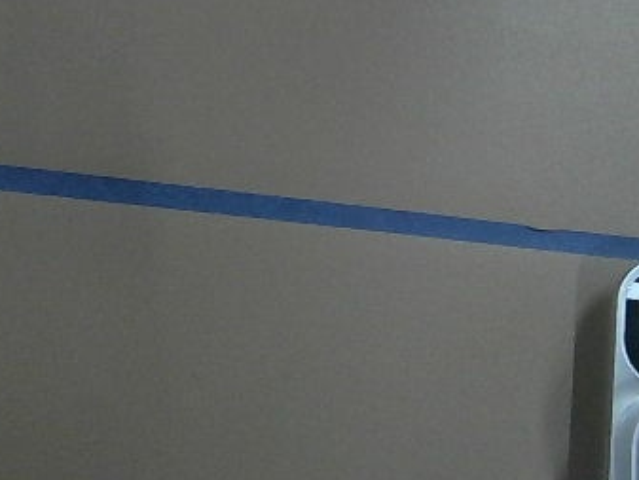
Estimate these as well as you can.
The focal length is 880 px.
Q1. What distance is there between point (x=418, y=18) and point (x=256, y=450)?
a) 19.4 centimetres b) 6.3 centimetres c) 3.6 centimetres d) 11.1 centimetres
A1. a) 19.4 centimetres

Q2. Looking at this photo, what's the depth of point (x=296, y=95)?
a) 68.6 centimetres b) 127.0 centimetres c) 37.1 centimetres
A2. c) 37.1 centimetres

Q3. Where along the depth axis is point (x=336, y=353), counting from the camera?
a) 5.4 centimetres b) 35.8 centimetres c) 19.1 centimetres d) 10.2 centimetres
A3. b) 35.8 centimetres

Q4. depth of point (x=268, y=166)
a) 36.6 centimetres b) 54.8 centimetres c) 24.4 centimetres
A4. a) 36.6 centimetres

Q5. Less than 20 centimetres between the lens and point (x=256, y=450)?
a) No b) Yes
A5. a) No

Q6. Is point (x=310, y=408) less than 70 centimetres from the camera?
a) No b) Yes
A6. b) Yes

